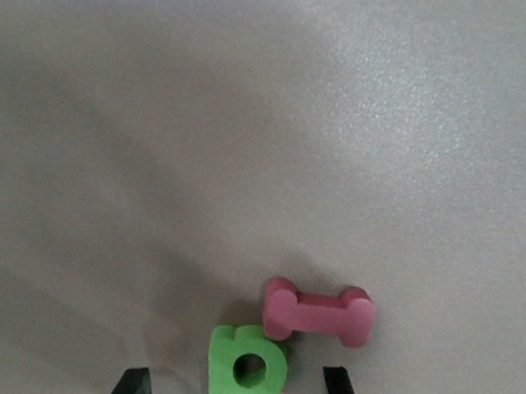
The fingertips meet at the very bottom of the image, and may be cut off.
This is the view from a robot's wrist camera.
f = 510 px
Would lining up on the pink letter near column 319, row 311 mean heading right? yes
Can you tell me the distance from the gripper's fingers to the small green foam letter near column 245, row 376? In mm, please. 9
